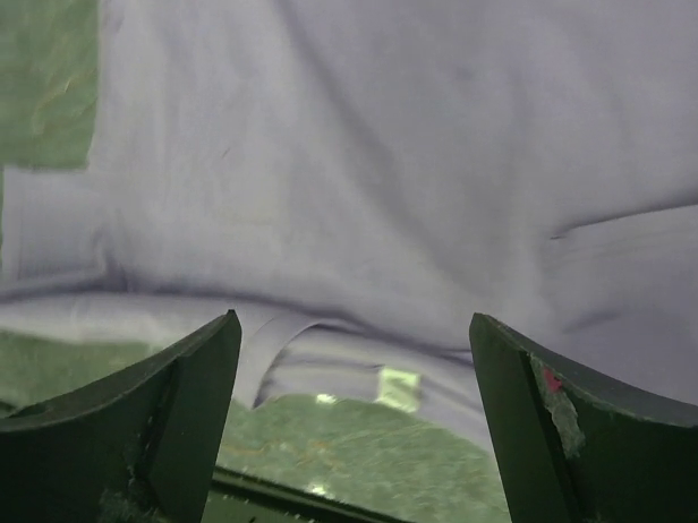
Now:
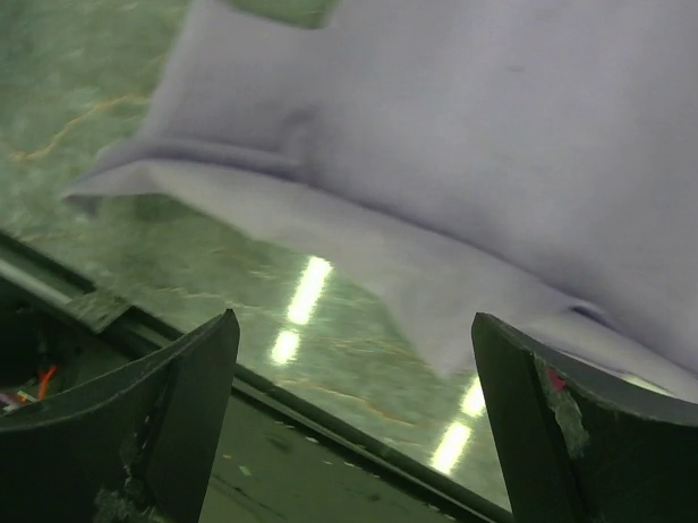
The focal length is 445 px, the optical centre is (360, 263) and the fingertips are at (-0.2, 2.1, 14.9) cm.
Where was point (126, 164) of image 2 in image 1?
out of view
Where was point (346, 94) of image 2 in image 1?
[120, 209]
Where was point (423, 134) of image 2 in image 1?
[180, 221]
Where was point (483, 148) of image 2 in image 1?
[223, 219]
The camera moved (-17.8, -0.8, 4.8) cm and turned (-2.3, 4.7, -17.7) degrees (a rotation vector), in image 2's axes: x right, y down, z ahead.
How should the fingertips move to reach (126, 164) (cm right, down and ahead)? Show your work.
Same point in image 1: out of view, so can't triangulate
Depth ≈ 24.0 cm
Right of the camera ≈ -12.8 cm
Down from the camera ≈ -5.4 cm
From the fingertips = (right, down, depth) − fingertips = (-12.8, -5.4, 24.0) − (-0.2, 2.1, 14.9) = (-12.6, -7.5, 9.1) cm
Would closing now pinch that exact spot? no
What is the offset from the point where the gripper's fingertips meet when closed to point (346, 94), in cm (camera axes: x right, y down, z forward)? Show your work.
Same point in image 1: (120, 209)
Lens distortion: small
With the camera's turn undone = (120, 209) rotated by (2.3, -4.7, 17.7) degrees = (101, 108)
Disparity in x = 101 − 346 = -245 px
Pixels from centre = 101 − 360 = -259 px
Depth = (focal length × move right − pixels from centre × move ahead) / disparity = (445 × (-17.8) − (-259) × 4.8) / (-245) = (-7921 − (-1243.2)) / (-245) = -6677.8 / (-245) = 27.3 cm
Right of the camera = (x − centre x) × depth / focal length = (346 − 360) × 27.3 / 445 = -0.9 cm
Down from the camera = (y − centre y) × depth / focal length = (94 − 263) × 27.3 / 445 = -10.4 cm
From the fingertips = (right, down, depth) − fingertips = (-0.9, -10.4, 27.3) − (-0.2, 2.1, 14.9) = (-0.7, -12.5, 12.4) cm
Would closing now pinch that exact spot? no
